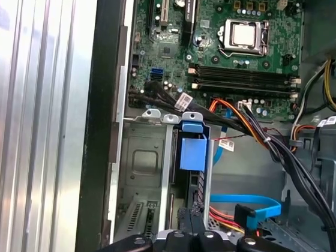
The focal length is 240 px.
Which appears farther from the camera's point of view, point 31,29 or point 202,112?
point 31,29

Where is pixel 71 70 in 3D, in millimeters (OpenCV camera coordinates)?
(-144, -84, 356)

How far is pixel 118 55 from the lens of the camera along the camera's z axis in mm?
185

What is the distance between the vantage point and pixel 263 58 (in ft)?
1.121

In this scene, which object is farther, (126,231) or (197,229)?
(126,231)

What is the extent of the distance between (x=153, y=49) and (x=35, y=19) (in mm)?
185

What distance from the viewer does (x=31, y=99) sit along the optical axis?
35.3 cm

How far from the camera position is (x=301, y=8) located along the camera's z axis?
1.134 feet

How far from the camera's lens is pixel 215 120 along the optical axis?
0.923 feet

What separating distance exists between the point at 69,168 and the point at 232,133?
23.9 centimetres

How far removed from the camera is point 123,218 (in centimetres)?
27.6

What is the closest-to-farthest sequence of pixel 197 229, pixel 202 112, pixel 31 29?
1. pixel 197 229
2. pixel 202 112
3. pixel 31 29

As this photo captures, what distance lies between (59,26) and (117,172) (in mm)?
280

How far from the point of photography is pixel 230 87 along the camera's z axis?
0.309 meters

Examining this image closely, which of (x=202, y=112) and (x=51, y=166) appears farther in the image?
(x=51, y=166)

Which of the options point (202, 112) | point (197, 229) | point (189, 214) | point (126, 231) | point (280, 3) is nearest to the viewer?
point (197, 229)

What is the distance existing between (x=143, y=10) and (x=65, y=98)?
0.171 m

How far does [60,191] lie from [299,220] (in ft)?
1.119

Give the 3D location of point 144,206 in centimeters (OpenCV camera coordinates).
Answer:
(-3.2, 10.8, 32.2)

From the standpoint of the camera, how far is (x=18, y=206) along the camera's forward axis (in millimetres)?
352

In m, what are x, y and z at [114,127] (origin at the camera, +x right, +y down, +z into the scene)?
(-0.041, 0.001, 0.185)

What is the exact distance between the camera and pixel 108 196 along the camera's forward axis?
0.184 metres

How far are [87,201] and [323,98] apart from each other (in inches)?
12.77
